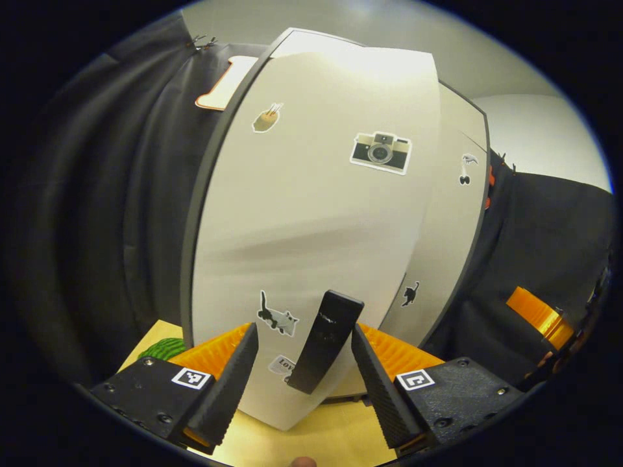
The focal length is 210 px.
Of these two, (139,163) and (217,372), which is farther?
(139,163)

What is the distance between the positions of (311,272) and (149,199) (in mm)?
650

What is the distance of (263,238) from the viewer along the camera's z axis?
0.693 ft

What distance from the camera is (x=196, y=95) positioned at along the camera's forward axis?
0.48 m

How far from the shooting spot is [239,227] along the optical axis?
226 millimetres

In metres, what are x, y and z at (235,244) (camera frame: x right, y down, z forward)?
(-0.088, 0.015, 0.229)

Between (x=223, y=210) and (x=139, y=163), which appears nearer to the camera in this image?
(x=223, y=210)

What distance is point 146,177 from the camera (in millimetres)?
492

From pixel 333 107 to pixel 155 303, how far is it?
0.90 meters

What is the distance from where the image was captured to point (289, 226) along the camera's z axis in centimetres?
19.8

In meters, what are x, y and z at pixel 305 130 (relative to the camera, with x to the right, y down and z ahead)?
(-0.005, -0.120, 0.188)

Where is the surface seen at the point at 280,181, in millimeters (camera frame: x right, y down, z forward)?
(-32, -59, 202)

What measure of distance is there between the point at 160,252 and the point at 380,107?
75.6 cm

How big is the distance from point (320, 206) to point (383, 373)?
15.3 centimetres

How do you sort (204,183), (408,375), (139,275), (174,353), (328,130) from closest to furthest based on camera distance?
(408,375), (328,130), (204,183), (174,353), (139,275)

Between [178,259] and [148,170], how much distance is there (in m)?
0.36

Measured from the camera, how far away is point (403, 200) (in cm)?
15.2

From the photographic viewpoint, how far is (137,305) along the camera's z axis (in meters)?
0.52

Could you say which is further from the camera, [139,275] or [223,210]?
[139,275]

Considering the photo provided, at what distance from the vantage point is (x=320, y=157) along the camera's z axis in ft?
0.60

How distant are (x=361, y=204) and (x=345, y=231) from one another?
0.096ft

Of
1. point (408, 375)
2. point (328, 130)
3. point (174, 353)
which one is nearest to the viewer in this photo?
point (408, 375)

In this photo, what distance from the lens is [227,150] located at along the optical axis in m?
0.23
